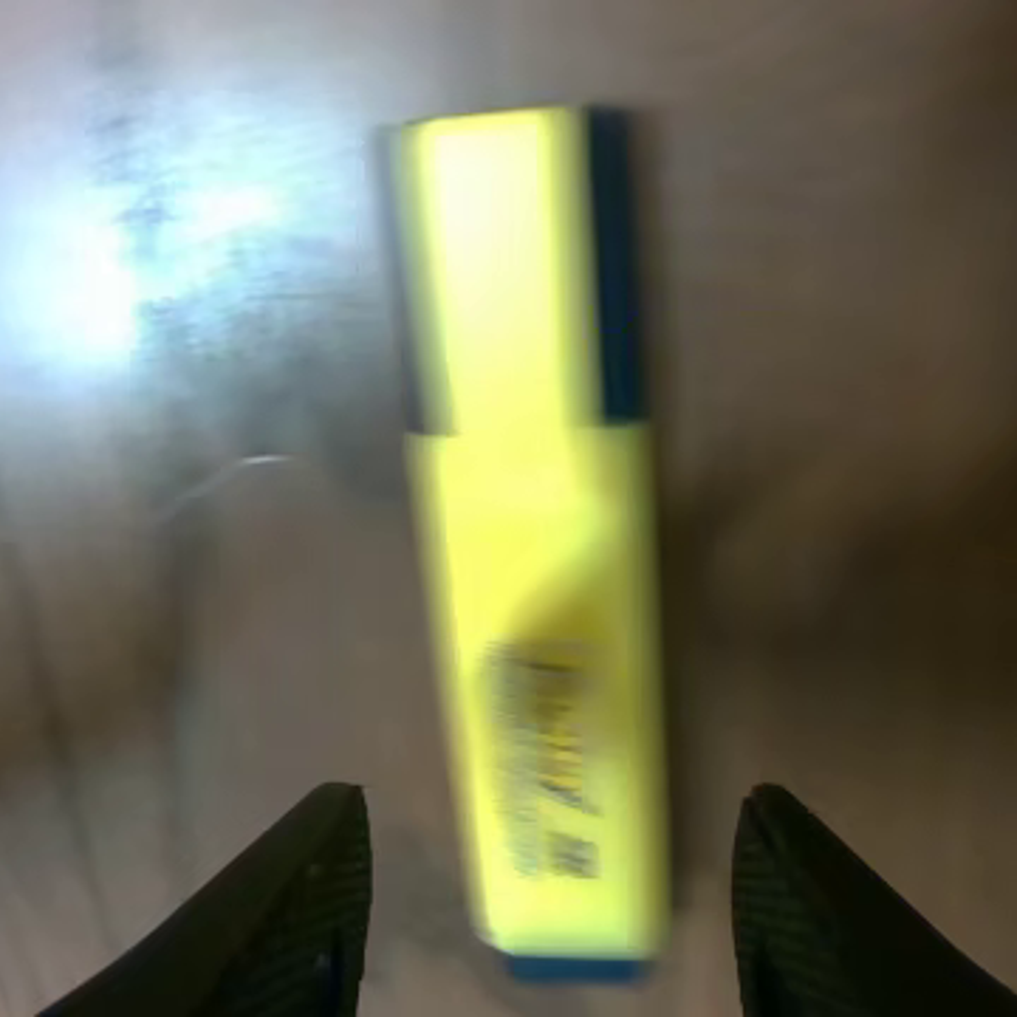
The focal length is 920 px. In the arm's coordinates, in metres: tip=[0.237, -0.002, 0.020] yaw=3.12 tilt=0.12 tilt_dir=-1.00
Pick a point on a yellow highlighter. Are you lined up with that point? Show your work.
Yellow highlighter: at (526, 447)
Going straight down, the gripper lands at: (546, 729)
Offset right in the image ≈ -0.003 m
Offset up in the image ≈ 0.036 m
Image right, in the arm's axes = (cos(yaw), sin(yaw)) = (cos(3.12), sin(3.12)) = (-1.000, 0.022)
Image up, in the arm's axes = (-sin(yaw), cos(yaw)) = (-0.022, -1.000)
Move = offset right * image right + offset up * image up = -0.003 * (-1.000, 0.022) + 0.036 * (-0.022, -1.000) = (0.002, -0.036) m
New position = tip + move = (0.237, -0.002) + (0.002, -0.036) = (0.239, -0.038) m
Distance to move = sqrt(0.002^2 + (-0.036)^2) = 0.036 m
Lined up (within 0.02 m)? 0.036 >= 0.02, so no
